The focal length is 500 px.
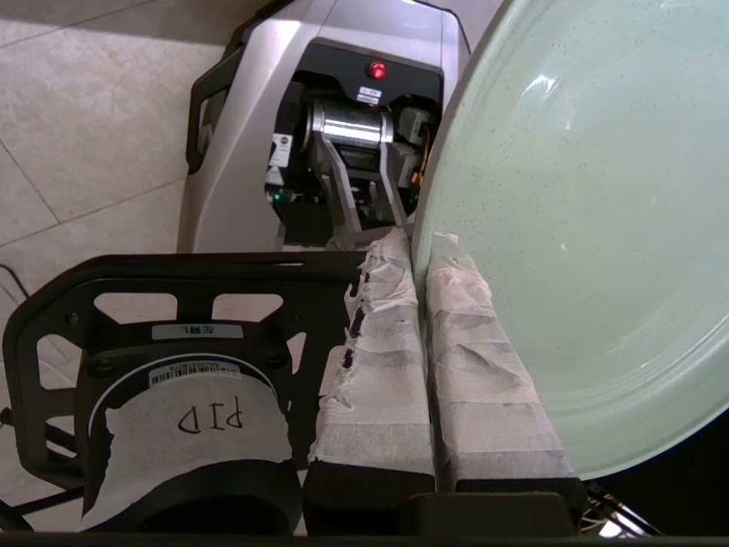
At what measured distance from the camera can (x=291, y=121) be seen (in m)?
0.88

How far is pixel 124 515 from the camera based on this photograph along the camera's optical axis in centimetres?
16.1

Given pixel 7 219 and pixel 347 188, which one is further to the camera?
pixel 7 219

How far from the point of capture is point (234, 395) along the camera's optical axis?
20.6cm

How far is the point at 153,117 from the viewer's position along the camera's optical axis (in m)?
1.00

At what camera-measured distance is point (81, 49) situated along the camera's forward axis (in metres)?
0.90

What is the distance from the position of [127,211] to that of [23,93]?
10.96 inches

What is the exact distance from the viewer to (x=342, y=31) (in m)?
0.80

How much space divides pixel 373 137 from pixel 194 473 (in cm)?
84.3

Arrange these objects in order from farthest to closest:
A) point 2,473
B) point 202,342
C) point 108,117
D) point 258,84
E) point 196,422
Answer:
point 2,473
point 108,117
point 258,84
point 202,342
point 196,422

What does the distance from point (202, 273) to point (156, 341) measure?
0.117ft

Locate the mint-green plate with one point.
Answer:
(641, 220)

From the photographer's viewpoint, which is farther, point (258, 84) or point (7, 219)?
point (7, 219)

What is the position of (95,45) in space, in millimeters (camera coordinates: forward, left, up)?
(903, 486, 411)

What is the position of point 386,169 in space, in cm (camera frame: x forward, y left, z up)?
(90.3, -4.2, 18.9)

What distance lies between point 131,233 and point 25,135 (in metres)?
0.27

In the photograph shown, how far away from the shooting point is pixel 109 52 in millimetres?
916

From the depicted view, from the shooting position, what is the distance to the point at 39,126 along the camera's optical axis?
941mm
